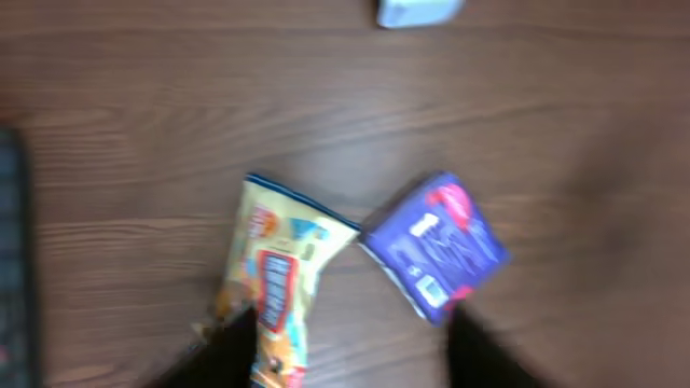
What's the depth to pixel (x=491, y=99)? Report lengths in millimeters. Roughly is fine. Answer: Roughly 439 millimeters.
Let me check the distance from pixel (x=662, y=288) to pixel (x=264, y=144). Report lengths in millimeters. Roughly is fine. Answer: Roughly 566 millimeters.
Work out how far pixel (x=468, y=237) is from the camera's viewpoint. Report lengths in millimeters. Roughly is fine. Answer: Roughly 391 millimeters.
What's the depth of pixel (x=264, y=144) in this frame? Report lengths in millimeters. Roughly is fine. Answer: Roughly 405 millimeters.
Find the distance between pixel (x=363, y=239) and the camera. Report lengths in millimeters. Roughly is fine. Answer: Roughly 401 millimeters.
